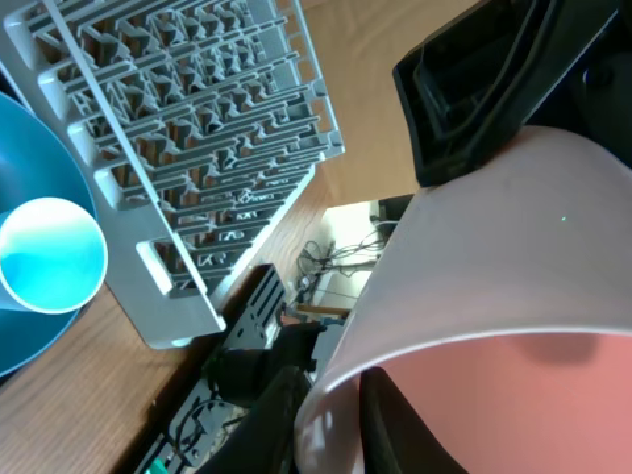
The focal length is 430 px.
Query: Would the centre of the photo get closer to the light blue cup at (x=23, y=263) if the light blue cup were nudged slightly leftward?
Result: no
Query: If the light blue cup must leave the photo by the nearest side, which way does it travel, left or right?
Result: left
